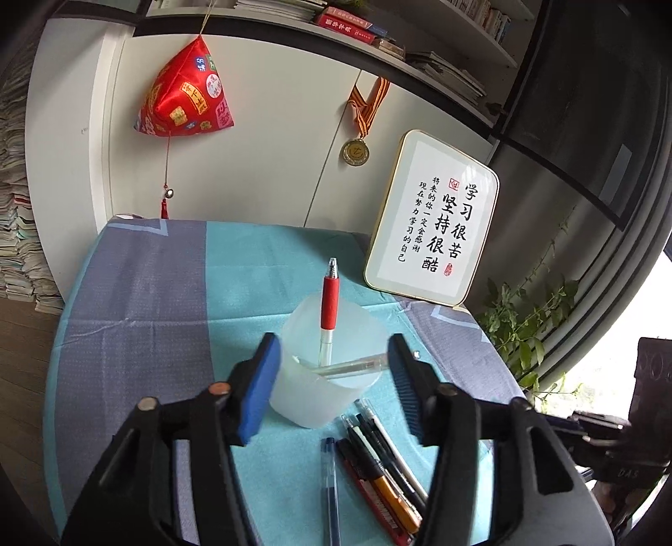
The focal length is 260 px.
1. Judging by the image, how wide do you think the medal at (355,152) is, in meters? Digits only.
0.063
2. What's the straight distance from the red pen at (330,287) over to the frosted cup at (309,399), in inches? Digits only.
3.1
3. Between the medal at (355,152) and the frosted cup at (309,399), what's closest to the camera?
frosted cup
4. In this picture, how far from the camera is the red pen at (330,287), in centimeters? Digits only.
17.7
